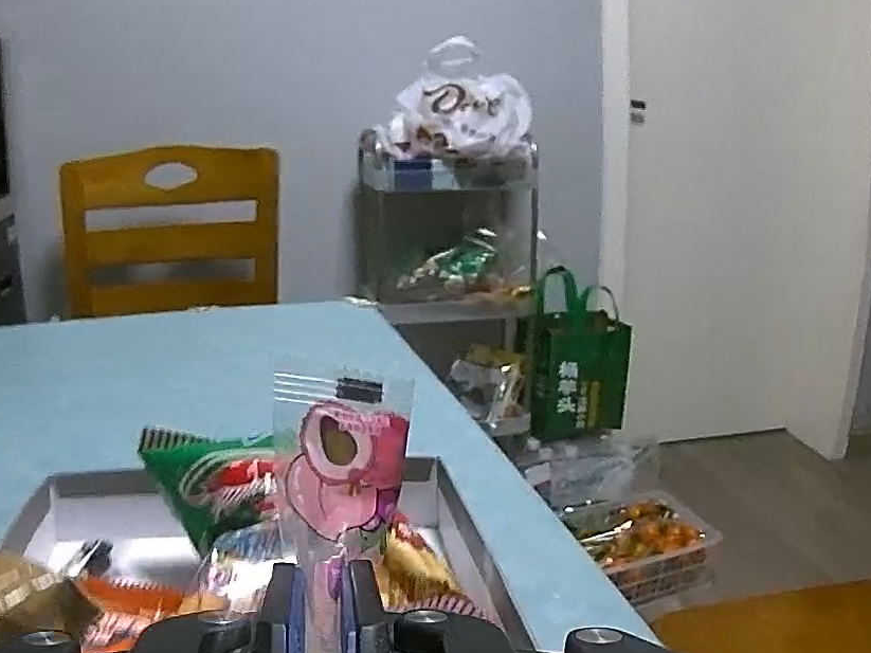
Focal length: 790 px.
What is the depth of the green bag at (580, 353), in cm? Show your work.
Physical size ~ 32.0 cm
Opposite edges: (580, 292), (580, 433)
Size in the image = 433 - 292 = 141 px
Depth = focal length * physical size / size in the image = 790 * 32.0 / 141 = 179.3 cm
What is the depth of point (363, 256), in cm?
172.5
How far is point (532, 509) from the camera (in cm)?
40.3
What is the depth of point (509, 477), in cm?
44.0
